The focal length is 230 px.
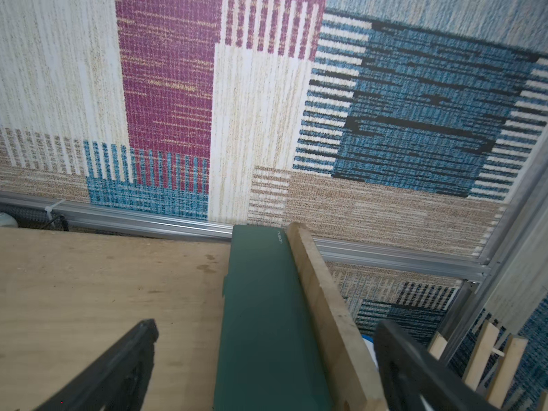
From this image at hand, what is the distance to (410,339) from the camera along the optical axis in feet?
0.266

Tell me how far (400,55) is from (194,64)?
11.89 inches

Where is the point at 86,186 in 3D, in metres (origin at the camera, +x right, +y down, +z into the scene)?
(-0.336, -0.032, 0.398)

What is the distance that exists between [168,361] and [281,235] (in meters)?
0.171

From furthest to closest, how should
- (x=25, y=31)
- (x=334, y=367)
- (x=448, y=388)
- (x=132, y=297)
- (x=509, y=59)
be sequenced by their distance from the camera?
1. (x=509, y=59)
2. (x=25, y=31)
3. (x=132, y=297)
4. (x=334, y=367)
5. (x=448, y=388)

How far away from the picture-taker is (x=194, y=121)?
36.3 cm

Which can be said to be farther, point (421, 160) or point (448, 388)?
point (421, 160)

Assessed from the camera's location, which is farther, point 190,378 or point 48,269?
point 48,269

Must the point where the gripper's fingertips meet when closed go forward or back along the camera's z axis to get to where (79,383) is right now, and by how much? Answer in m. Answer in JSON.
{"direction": "back", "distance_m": 0.034}

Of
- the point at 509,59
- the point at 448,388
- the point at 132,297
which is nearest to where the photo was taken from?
the point at 448,388

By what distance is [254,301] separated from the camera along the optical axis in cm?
19.7

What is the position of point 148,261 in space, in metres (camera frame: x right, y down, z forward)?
(-0.138, 0.057, 0.247)

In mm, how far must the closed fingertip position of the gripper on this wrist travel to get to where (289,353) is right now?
83

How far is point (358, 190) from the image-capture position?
0.427 meters

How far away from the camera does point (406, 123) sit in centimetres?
38.2

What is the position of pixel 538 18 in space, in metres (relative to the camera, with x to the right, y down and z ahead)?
(0.371, -0.245, 0.337)

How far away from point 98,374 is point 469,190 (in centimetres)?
55.3

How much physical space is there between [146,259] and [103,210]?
22.1cm

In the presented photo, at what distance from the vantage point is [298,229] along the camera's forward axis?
0.856 feet

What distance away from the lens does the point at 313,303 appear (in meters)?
0.195

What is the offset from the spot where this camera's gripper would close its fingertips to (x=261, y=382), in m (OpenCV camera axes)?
(-0.005, 0.052, 0.048)

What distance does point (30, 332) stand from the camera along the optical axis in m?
0.162

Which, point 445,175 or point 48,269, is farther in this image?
point 445,175

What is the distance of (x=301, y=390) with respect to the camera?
0.143 metres

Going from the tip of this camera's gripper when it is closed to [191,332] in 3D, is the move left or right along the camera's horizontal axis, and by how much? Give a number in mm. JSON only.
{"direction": "left", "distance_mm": 65}

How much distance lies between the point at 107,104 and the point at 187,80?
0.131 meters

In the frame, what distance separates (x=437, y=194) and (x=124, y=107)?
1.806ft
